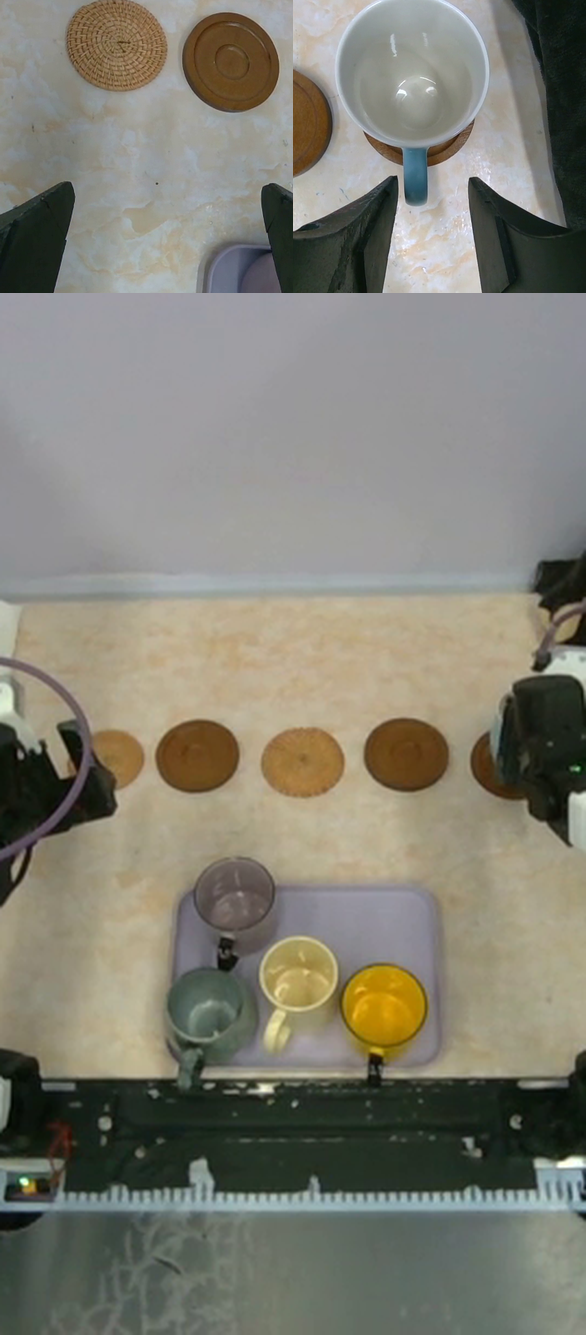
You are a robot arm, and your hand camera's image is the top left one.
How far forward until the jaws are level with the woven coaster seen at x=117, y=43? 0.208m
How big is the sideways gap from the hand to the woven coaster seen at x=117, y=43, and which way? left by 0.052m
